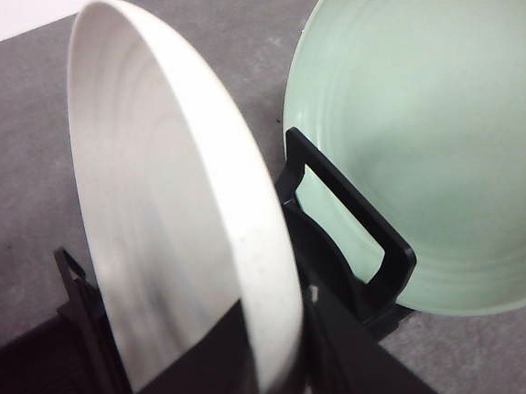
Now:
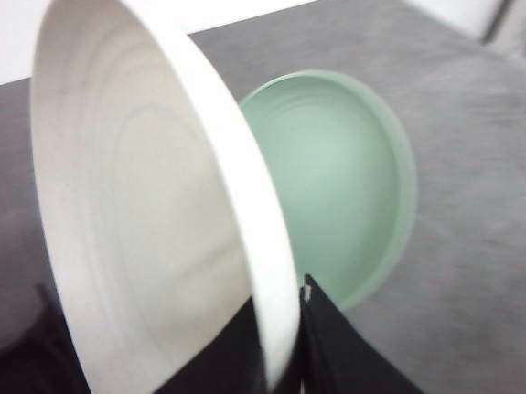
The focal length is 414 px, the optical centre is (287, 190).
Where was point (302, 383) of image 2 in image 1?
on the gripper
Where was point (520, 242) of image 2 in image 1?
out of view
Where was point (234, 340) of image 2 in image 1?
on the gripper
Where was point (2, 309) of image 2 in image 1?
[44, 276]
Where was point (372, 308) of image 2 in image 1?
out of view
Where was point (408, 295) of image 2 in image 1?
out of view
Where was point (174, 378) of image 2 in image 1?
on the gripper
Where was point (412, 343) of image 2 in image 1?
out of view
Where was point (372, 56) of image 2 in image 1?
out of view
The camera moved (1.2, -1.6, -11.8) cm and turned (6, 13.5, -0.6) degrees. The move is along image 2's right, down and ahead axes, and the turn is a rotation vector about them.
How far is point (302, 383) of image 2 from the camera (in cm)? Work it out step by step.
Same point in image 1: it moves with the camera, so can't triangulate
Estimated depth ≈ 10.6 cm
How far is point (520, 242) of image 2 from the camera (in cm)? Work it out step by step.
Same point in image 1: out of view, so can't triangulate
Estimated depth ≈ 46.5 cm
